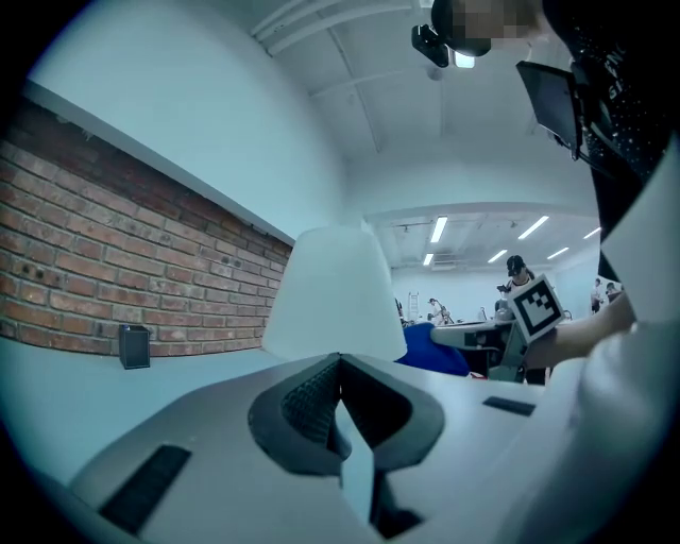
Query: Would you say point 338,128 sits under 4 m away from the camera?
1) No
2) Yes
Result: 2
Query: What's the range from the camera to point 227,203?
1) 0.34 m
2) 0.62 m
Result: 2
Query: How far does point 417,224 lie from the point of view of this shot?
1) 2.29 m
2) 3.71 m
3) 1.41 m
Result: 2
